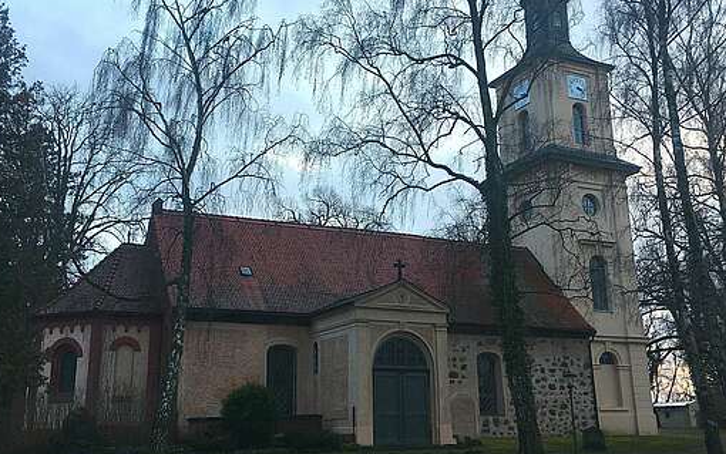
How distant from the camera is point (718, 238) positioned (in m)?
20.6

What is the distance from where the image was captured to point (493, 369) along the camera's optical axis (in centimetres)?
2771

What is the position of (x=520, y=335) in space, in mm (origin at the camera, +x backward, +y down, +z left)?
(-17939, 2469, -3594)

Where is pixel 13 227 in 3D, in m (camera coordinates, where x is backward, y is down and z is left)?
(-15.80, 0.00, 7.04)

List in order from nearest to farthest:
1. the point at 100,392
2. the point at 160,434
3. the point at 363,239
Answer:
the point at 160,434 < the point at 100,392 < the point at 363,239

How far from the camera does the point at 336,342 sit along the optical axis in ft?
78.3

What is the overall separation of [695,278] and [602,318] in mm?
15863

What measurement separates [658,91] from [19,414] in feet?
61.2

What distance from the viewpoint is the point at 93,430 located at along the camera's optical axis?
20780 mm

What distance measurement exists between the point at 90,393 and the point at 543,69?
15.2 m

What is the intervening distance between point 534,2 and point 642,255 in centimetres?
981

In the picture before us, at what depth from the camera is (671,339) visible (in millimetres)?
34635

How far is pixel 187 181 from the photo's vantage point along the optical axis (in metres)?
19.2

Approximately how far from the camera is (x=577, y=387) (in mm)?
28837

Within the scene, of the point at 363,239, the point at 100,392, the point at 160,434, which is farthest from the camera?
the point at 363,239

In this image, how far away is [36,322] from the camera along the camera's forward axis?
23.2m

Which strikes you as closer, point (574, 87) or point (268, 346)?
point (268, 346)

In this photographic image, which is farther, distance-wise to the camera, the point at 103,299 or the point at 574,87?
the point at 574,87

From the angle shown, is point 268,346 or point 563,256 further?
point 563,256

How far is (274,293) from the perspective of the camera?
1003 inches

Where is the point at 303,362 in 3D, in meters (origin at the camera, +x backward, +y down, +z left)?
(-25.14, 4.32, 1.89)

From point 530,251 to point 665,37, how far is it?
17736mm

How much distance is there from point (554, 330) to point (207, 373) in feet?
41.3
